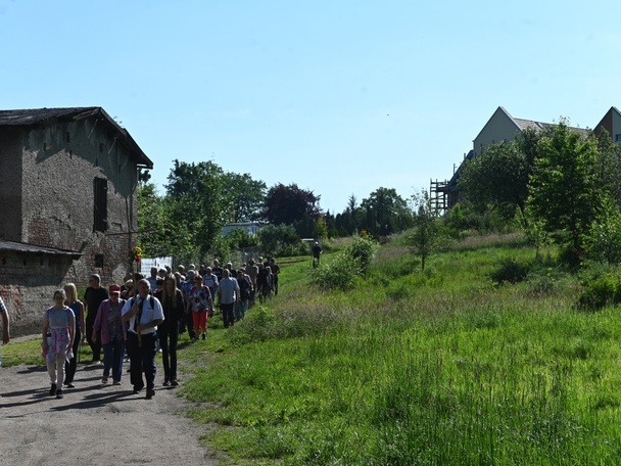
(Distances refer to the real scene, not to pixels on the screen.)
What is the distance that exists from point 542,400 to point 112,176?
28058mm

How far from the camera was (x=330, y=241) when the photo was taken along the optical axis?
72025 millimetres

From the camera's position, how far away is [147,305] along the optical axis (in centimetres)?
1285

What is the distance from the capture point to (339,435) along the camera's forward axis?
8131 millimetres

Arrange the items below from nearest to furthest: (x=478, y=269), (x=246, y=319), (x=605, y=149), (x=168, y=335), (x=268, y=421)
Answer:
1. (x=268, y=421)
2. (x=168, y=335)
3. (x=246, y=319)
4. (x=478, y=269)
5. (x=605, y=149)

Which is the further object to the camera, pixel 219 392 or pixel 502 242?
pixel 502 242

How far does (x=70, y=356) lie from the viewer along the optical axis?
13049mm

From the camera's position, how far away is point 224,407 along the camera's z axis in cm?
1111

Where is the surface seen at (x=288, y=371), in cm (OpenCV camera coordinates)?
(-37, 230, 1283)

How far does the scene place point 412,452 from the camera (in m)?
6.65

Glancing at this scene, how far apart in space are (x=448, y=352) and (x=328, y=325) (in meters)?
5.34

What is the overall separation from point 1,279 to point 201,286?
6.33 metres

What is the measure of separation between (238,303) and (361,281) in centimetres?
1036

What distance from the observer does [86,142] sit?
30874 mm

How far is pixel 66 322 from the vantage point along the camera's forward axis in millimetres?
12575

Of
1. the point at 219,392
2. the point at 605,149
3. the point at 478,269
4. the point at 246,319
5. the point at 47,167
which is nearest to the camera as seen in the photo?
the point at 219,392

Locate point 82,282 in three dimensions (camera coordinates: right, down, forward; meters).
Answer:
(-8.89, 1.93, 30.00)

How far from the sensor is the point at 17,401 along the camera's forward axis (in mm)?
12056

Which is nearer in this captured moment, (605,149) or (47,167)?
(47,167)

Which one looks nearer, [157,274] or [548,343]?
[548,343]

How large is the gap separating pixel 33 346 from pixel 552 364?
47.1 feet

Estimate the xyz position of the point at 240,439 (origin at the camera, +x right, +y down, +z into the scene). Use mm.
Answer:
(-798, 2359, 8805)

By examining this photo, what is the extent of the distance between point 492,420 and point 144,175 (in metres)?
55.6
